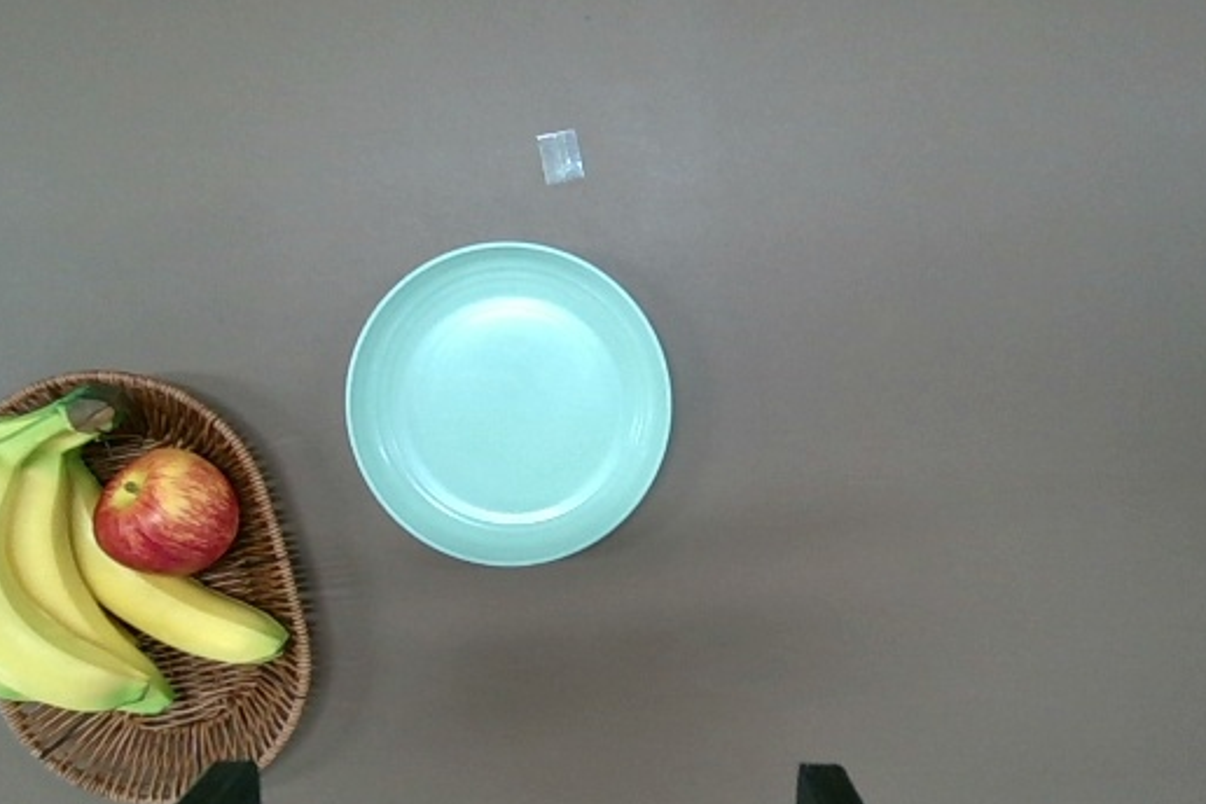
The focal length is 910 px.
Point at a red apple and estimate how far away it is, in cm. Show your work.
Location: (169, 510)
Edges: (121, 561), (216, 467)
Apparent size = √((216 - 121)² + (561 - 467)²) = 134 px
Real size ≈ 7.3 cm
Distance = focal length · real size / apparent size = 910 · 7.3 / 134 = 49.6 cm
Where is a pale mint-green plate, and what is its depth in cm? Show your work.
Location: (506, 372)
Edges: (347, 404), (669, 404)
Apparent size = 669 - 347 = 322 px
Real size ≈ 19.6 cm
Distance = focal length · real size / apparent size = 910 · 19.6 / 322 = 55.4 cm
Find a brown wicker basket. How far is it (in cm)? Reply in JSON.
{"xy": [232, 711], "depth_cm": 58.8}
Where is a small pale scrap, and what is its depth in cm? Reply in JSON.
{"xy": [559, 148], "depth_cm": 55.5}
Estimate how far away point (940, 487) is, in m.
0.578
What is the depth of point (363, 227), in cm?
56.2
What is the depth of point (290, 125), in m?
0.555
